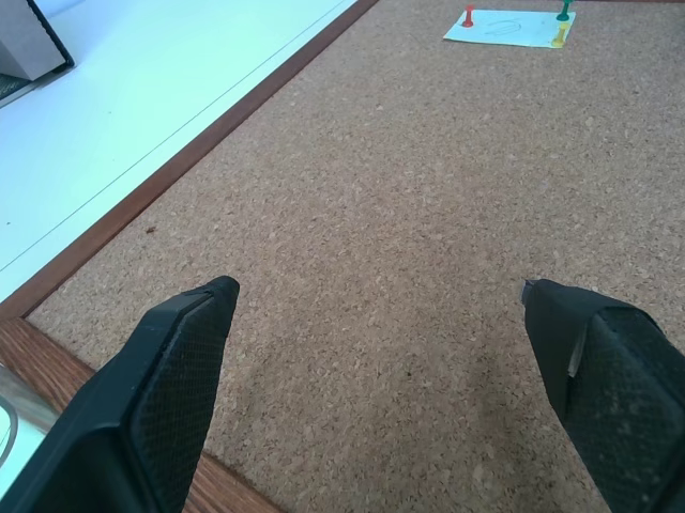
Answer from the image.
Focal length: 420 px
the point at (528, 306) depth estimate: 0.102 m.
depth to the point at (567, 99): 0.223 m.
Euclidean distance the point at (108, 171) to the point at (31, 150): 0.095 m.
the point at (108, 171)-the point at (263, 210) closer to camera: The point at (263, 210).
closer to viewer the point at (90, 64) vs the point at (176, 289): The point at (176, 289).
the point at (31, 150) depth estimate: 0.324 m.
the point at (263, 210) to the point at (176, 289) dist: 0.056 m.
